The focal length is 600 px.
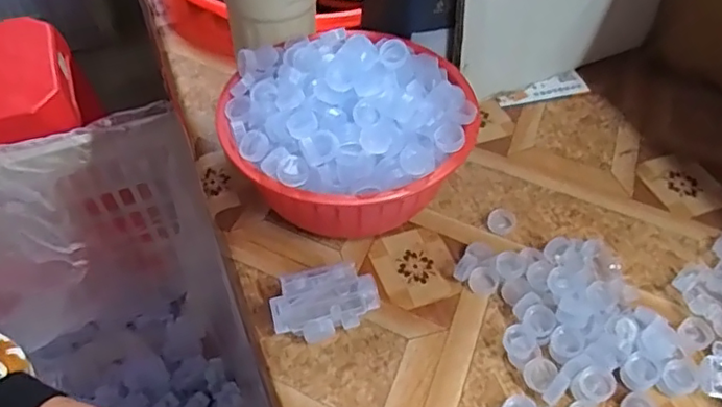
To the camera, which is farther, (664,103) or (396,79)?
(664,103)

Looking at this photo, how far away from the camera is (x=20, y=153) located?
915 mm

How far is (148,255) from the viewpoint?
1.114m

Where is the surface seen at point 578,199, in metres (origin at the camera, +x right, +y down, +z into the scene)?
(0.175, -0.003, 0.481)

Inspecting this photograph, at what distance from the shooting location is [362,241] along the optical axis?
449 mm

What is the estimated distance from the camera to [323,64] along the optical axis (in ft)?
1.372

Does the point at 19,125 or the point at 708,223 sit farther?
the point at 19,125

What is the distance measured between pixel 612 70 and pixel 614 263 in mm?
228

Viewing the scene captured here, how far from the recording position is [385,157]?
38.3cm

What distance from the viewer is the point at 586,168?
0.502 m

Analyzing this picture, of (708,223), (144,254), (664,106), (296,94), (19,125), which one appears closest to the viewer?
(296,94)

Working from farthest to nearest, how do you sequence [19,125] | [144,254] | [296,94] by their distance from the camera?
[144,254] > [19,125] > [296,94]

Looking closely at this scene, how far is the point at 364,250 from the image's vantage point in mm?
445

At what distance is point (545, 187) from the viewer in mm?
488

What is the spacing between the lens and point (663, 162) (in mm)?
505

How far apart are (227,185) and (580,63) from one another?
0.354 meters

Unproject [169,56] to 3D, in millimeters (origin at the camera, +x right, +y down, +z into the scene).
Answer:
(-188, -144, 587)

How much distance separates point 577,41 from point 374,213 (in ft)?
0.943

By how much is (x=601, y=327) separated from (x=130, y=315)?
947 millimetres

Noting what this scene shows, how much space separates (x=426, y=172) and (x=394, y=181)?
0.025 m

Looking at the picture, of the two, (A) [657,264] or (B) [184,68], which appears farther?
(B) [184,68]

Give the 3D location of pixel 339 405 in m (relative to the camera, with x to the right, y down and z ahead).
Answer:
(-0.013, 0.125, 0.370)

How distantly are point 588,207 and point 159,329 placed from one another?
0.899 m
